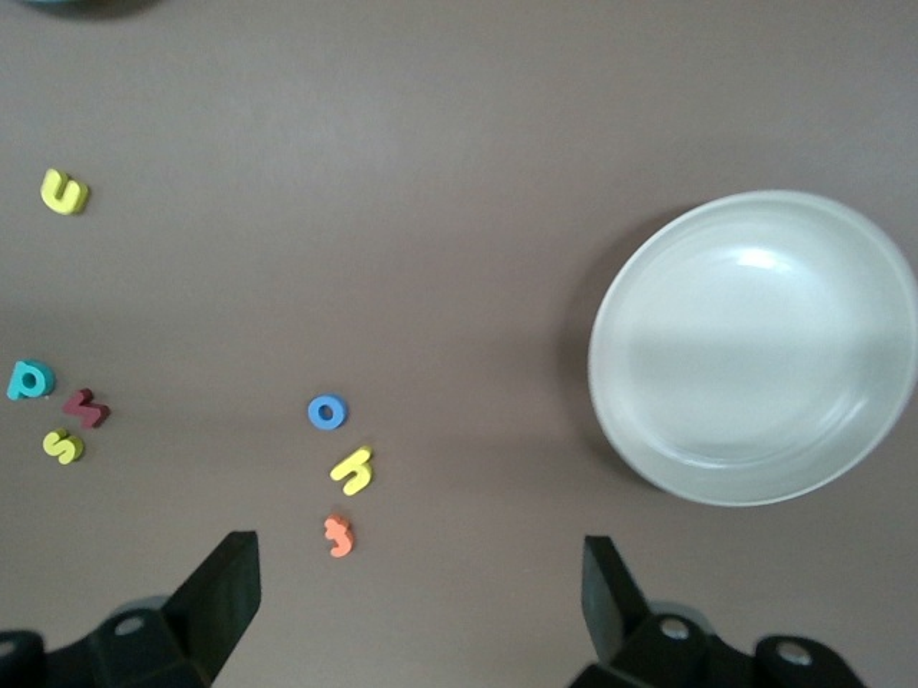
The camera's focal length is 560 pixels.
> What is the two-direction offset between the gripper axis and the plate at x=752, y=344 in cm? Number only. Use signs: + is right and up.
[20.0, 3.8]
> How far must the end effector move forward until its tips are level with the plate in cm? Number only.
19.7
